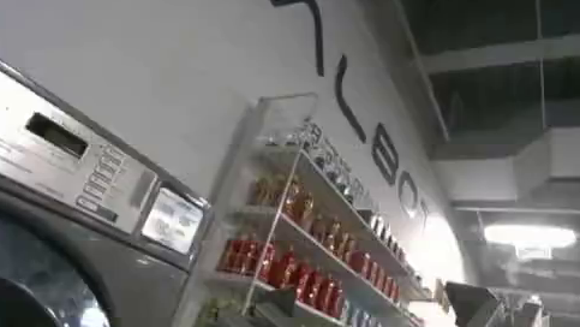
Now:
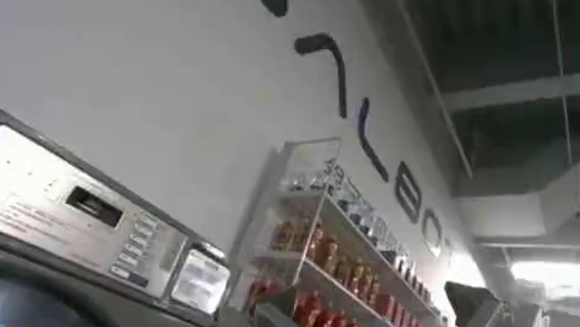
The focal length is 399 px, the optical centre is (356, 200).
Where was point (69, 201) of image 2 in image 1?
[29, 128]
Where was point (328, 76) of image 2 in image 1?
[304, 31]
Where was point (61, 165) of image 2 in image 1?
[19, 89]
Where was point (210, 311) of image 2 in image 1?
[184, 251]
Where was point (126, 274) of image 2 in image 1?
[94, 207]
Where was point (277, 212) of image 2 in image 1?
[253, 168]
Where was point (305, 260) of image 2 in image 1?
[281, 216]
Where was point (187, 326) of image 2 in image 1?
[160, 264]
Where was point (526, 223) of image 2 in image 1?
[499, 187]
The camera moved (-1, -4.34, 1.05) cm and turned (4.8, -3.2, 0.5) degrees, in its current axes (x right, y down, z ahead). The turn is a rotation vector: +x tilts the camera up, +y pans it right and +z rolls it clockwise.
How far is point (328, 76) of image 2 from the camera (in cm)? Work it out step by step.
Same point in image 1: (304, 31)
Lens distortion: small
Without the rotation = (304, 31) rotated by (-4.8, 3.2, -0.5) degrees = (327, 70)
Parallax in y = 70 − 76 = -6 px, too small to triangulate
Depth by eye ≈ 259.6 cm
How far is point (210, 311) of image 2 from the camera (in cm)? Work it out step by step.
Same point in image 1: (184, 251)
Lens distortion: small
Without the rotation = (184, 251) rotated by (-4.8, 3.2, -0.5) degrees = (208, 285)
Parallax in y = 285 − 311 = -26 px
Pixels from centre = 285 − 200 = 85 px
Depth = (focal length × move down − pixels from centre × move ahead) ÷ parallax = (399 × (-4.34) − 85 × 1.05) ÷ (-26) = (-1731.66 − 89.25) ÷ (-26) = -1820.91 ÷ (-26) = 70.0 cm
